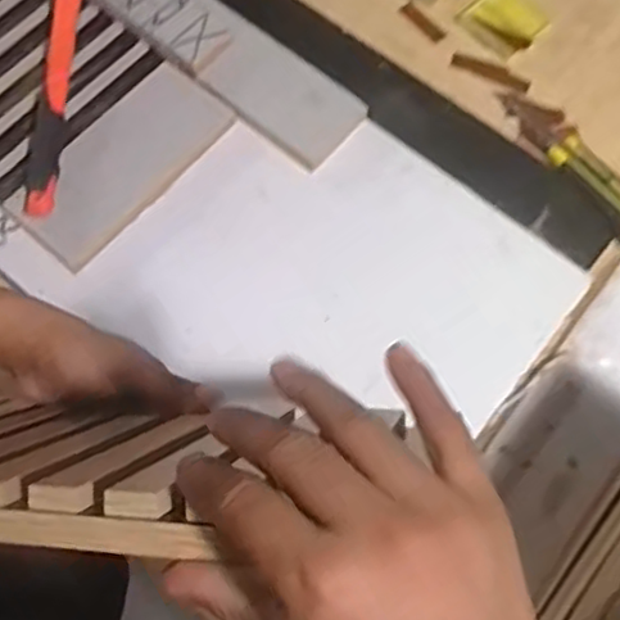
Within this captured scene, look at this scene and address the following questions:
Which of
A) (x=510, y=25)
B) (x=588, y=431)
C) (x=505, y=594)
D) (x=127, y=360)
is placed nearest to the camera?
(x=505, y=594)

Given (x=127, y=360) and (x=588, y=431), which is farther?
(x=588, y=431)

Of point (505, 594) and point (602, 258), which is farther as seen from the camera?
point (602, 258)

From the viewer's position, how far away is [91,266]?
2.042 ft

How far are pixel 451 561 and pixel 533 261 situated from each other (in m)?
0.453

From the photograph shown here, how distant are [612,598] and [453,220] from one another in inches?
12.01

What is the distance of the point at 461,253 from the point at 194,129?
240mm

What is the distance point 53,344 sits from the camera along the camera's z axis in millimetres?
443

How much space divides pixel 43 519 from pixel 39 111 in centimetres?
44.5

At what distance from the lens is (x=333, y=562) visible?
228 millimetres

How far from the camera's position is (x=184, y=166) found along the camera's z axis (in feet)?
2.144

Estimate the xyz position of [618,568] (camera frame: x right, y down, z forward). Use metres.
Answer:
(0.169, 0.141, 0.470)

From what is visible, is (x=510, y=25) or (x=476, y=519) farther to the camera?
(x=510, y=25)

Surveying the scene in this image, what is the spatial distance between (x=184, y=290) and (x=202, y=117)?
150mm

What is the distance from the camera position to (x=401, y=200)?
2.163 feet

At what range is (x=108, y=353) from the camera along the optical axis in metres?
0.450

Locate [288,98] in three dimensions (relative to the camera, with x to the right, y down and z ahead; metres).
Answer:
(-0.019, -0.178, 0.666)

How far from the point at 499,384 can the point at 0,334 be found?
359 mm

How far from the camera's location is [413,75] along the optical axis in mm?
739

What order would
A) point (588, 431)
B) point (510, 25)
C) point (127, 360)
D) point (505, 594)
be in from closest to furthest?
1. point (505, 594)
2. point (127, 360)
3. point (588, 431)
4. point (510, 25)

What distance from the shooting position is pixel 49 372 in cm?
44.5

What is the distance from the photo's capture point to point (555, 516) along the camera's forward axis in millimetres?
598

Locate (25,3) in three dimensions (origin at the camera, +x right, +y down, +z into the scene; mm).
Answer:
(-252, -271, 683)
